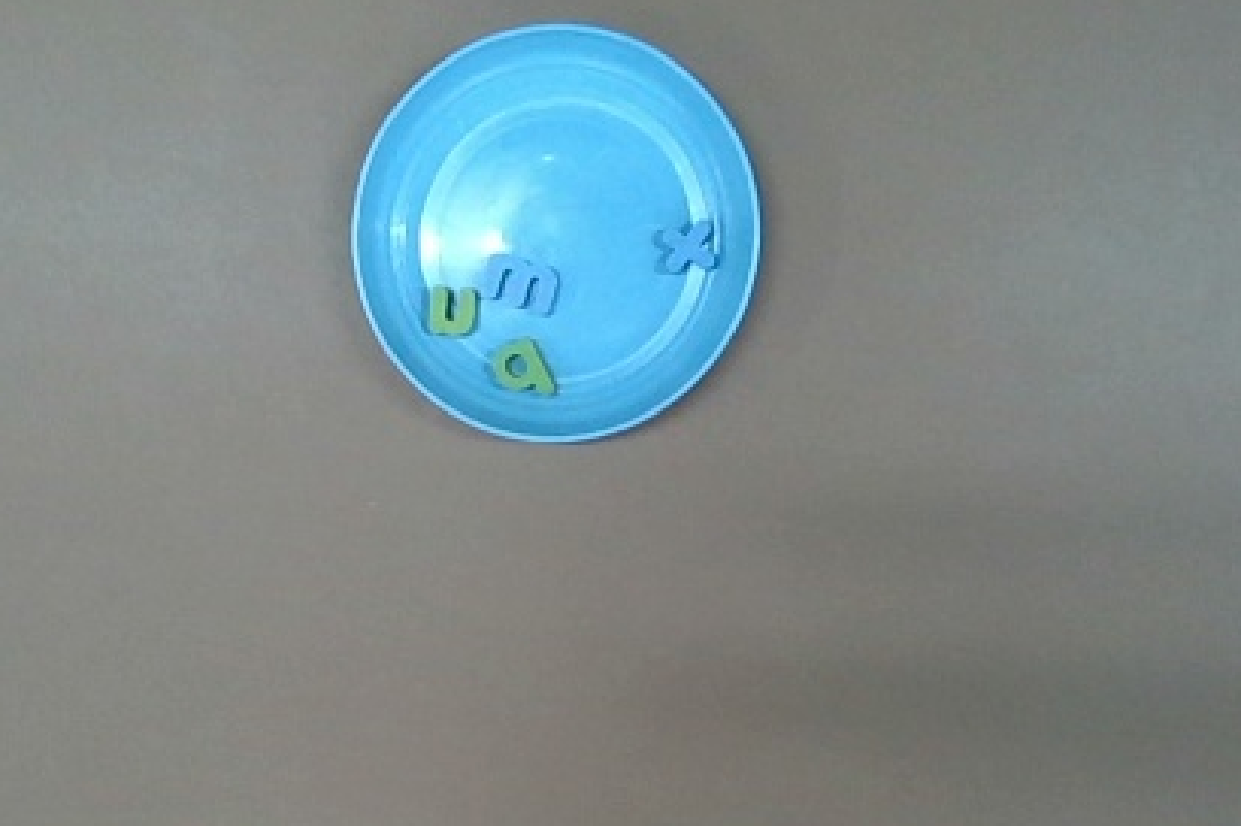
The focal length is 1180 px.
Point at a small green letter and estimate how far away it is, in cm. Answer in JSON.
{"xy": [519, 358], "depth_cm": 59.9}
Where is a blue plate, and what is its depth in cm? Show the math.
Location: (558, 192)
Edge pixels: (556, 25), (556, 440)
Apparent span = 440 − 25 = 415 px
Actual span ≈ 19.9 cm
Distance from the camera = focal length × actual span / apparent span = 1180 × 19.9 / 415 = 56.6 cm
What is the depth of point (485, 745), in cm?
64.4
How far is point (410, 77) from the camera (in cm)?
58.7
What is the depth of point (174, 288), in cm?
61.5
